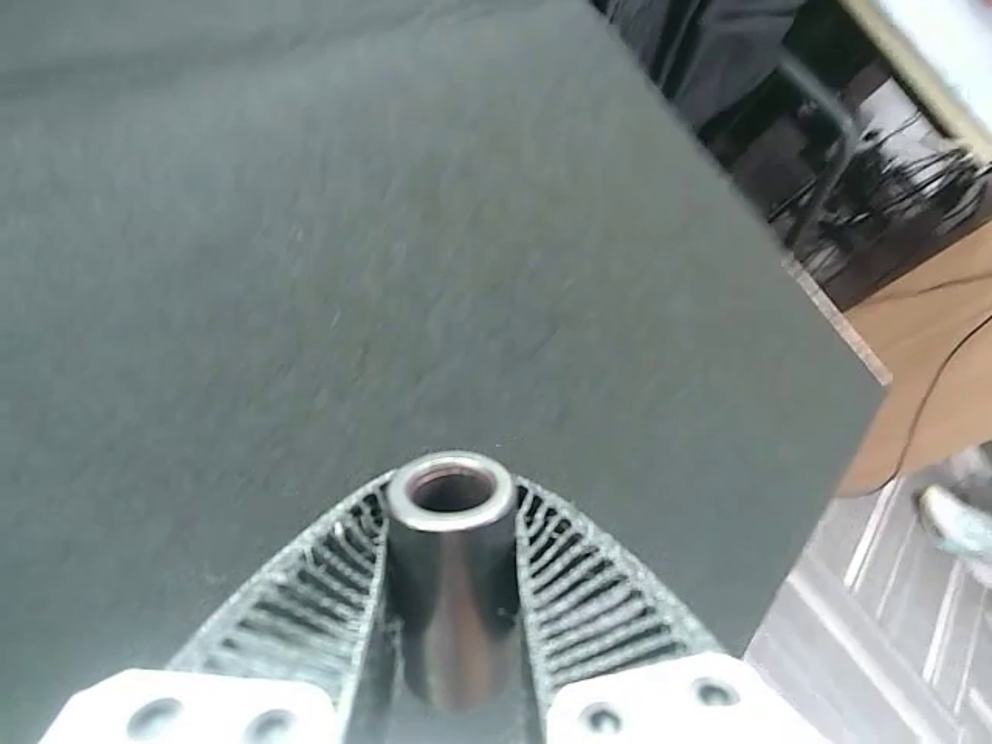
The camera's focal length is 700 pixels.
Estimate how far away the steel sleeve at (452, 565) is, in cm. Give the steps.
Real span ≈ 4.3 cm
Edge pixels: (448, 451), (459, 710)
Span in the image = √((459 − 448)² + (710 − 451)²) = 259 px
Depth = focal length × real span / span in the image = 700 × 4.3 / 259 = 11.6 cm
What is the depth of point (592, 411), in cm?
27.8
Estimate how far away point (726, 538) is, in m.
0.282
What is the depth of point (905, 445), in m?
1.379
